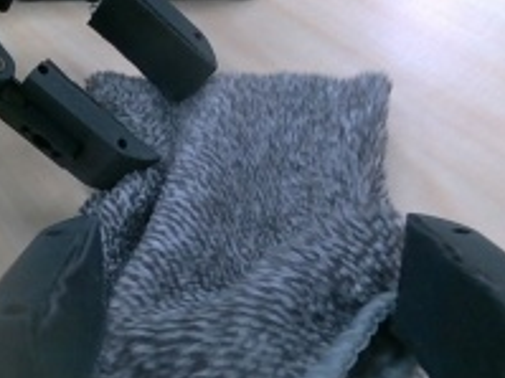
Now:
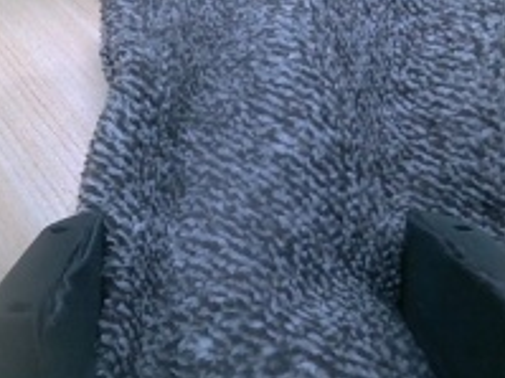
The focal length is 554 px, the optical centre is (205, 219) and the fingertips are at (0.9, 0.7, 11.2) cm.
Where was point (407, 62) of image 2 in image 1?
[300, 147]
